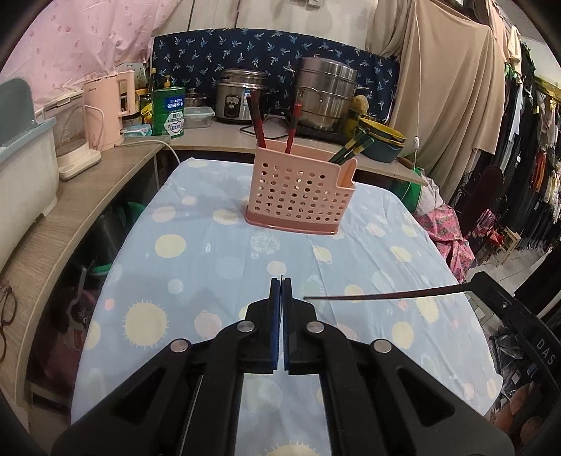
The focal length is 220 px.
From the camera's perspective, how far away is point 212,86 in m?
0.99

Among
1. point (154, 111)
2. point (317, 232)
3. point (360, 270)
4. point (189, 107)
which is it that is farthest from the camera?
point (189, 107)

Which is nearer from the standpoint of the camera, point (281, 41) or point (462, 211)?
point (281, 41)

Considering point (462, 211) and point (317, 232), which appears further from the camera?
point (462, 211)

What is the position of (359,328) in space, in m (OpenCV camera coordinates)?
(0.111, 0.143, 0.266)

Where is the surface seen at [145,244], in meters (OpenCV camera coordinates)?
(-0.223, 0.027, 0.303)

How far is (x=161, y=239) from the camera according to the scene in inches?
12.55

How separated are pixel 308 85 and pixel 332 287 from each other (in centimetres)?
79.4

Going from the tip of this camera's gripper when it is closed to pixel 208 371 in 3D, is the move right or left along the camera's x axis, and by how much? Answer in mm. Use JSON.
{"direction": "left", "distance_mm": 22}

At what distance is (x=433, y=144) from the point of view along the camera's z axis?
107.4cm

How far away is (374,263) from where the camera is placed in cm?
37.5

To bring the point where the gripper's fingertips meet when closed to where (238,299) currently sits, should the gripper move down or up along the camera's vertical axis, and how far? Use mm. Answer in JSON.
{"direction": "down", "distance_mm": 61}

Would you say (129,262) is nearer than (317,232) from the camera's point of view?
Yes

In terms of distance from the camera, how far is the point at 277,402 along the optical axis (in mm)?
177

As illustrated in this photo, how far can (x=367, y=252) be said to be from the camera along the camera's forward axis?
1.295 ft

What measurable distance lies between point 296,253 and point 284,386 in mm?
215

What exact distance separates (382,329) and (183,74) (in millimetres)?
1398

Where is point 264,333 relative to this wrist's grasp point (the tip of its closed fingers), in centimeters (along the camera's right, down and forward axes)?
(-0.6, 0.8, -5.1)

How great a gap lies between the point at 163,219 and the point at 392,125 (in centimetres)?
125.1

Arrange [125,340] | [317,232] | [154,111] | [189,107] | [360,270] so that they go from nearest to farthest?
[125,340], [360,270], [317,232], [154,111], [189,107]

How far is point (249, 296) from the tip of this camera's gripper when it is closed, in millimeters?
166

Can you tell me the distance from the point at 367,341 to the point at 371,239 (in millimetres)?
235

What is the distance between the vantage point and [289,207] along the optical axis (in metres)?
0.38

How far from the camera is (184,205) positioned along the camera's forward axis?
391mm

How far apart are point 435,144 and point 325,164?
1.27 metres

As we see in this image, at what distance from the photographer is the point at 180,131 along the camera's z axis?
660 mm

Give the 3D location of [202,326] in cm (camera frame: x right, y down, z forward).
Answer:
(-9.6, 12.1, 23.1)
